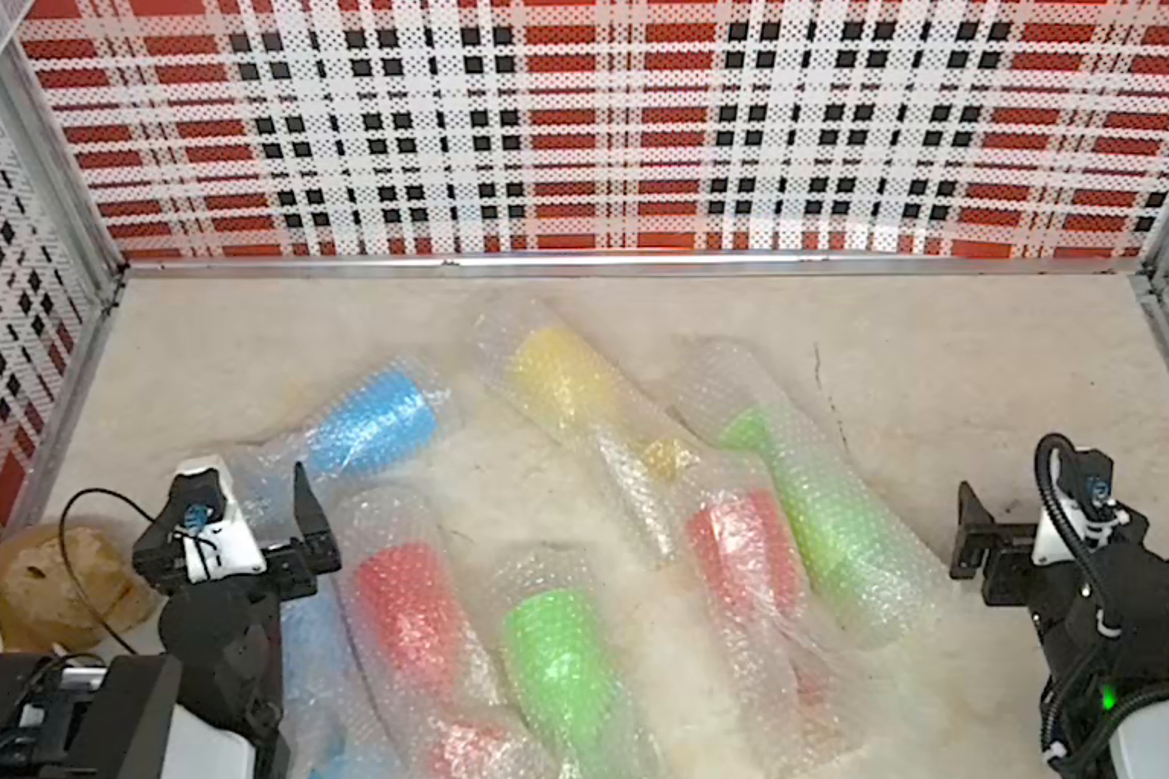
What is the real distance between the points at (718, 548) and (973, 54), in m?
0.561
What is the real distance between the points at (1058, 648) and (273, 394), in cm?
75.3
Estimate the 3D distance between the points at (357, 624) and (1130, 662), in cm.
56.9
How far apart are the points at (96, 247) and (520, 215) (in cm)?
46.5
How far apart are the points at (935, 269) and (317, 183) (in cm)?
70.1
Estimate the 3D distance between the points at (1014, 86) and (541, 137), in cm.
47.9
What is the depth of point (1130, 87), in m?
1.112
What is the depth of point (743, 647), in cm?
89.5
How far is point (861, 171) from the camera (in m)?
1.217
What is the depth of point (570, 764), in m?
0.814
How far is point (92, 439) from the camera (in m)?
1.111
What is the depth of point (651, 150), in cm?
118.9
